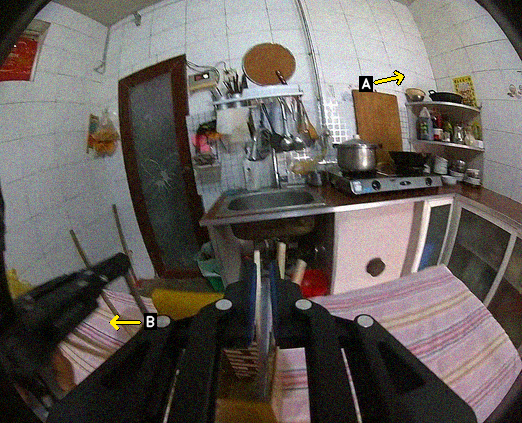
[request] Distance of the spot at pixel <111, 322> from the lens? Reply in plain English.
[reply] It's roughly 0.289 m from the lens.
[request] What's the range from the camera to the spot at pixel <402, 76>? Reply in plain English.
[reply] That's 1.103 m.
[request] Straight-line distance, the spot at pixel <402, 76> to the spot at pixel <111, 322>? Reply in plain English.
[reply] That's roughly 2.238 m.
